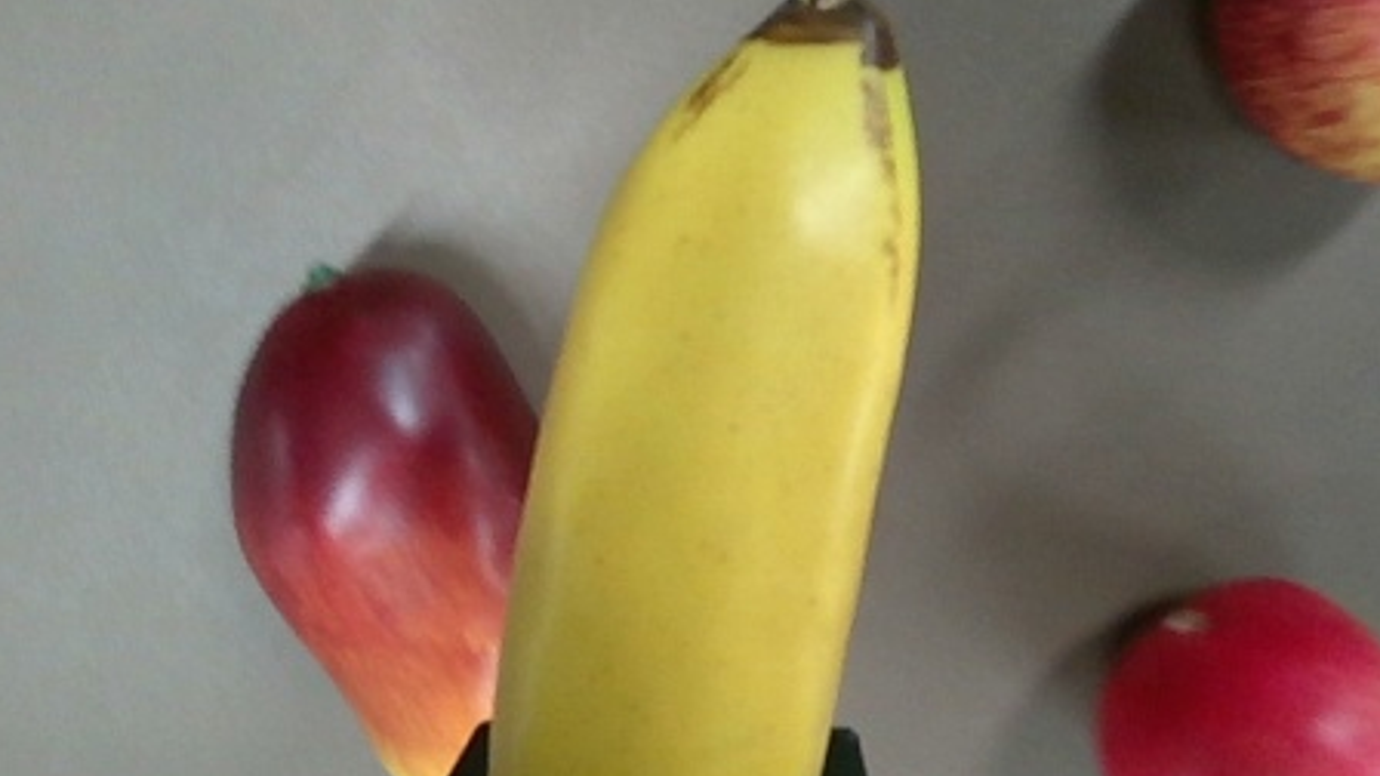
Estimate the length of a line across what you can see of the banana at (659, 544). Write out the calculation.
Physical span ~ 3.3 cm
Edge pixels: (524, 522), (862, 578)
Span in the image = sqrt((862 - 524)**2 + (578 - 522)**2) = 343 px
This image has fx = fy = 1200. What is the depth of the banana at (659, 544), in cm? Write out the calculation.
Distance = focal length * physical span / span in the image = 1200 * 3.3 / 343 = 11.5 cm
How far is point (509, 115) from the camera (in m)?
0.270
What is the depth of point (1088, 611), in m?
0.307
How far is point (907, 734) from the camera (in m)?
0.312
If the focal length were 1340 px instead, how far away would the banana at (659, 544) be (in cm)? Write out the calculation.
Distance = focal length * physical span / span in the image = 1340 * 3.3 / 343 = 12.9 cm
